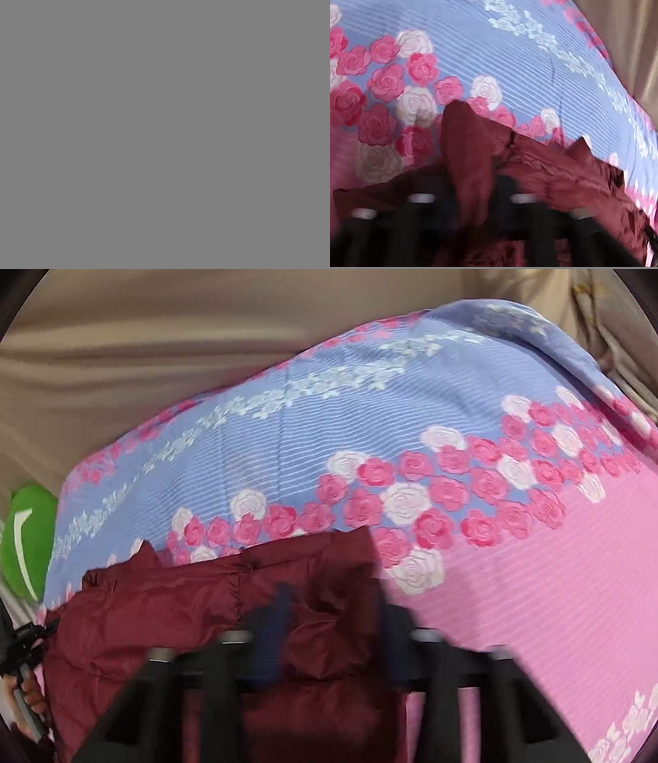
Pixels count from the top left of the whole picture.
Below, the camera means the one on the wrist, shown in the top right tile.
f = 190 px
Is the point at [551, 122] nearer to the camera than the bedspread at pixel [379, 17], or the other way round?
bedspread at pixel [379, 17]
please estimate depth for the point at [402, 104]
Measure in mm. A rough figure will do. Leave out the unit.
143
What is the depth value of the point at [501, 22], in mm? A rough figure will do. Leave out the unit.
249
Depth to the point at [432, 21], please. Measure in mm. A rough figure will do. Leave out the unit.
177
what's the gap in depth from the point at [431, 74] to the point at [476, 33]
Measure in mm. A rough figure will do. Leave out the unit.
50
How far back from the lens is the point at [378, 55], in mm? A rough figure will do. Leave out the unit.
136
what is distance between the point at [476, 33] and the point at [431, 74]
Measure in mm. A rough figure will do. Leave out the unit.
94
